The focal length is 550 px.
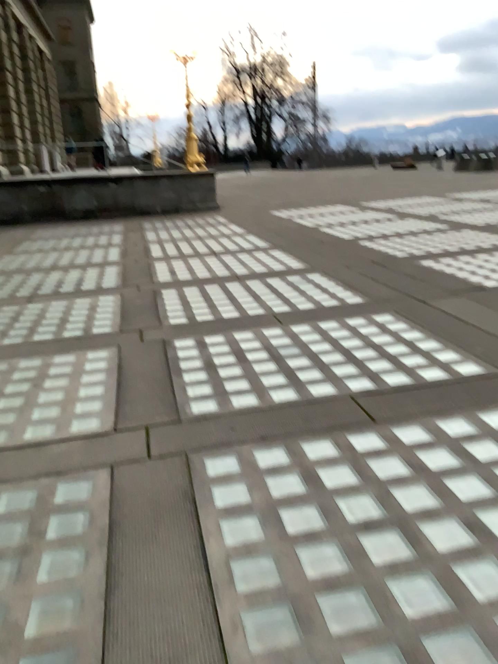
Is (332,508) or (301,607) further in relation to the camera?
(332,508)

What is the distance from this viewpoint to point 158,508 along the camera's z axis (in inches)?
100

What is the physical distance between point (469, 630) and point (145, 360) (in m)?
3.02

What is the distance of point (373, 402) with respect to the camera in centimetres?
349

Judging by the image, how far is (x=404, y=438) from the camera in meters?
3.07

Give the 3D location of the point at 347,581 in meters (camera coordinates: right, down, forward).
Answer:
(0.36, 0.93, 2.00)

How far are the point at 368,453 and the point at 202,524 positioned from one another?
101 centimetres

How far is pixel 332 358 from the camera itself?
166 inches

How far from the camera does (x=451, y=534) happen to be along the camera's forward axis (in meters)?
2.35

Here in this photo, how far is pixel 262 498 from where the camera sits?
99.6 inches

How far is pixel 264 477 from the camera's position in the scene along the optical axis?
275 centimetres

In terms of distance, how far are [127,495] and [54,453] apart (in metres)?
0.58

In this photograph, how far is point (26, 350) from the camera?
15.2 feet

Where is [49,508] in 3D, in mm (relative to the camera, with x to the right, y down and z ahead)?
(-940, 869, 2621)

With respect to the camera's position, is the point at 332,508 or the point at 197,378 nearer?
the point at 332,508

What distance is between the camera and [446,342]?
4.69m

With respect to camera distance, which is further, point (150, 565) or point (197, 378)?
point (197, 378)

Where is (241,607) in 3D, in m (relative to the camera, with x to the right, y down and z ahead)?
(-0.02, 1.00, 1.97)

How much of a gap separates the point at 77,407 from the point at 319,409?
1.65 m

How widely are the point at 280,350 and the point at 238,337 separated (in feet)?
1.43

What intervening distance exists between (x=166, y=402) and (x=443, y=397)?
1825 mm

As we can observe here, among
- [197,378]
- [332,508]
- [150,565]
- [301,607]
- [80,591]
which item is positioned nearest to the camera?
[301,607]

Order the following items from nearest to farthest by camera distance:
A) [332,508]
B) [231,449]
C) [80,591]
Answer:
[80,591] → [332,508] → [231,449]
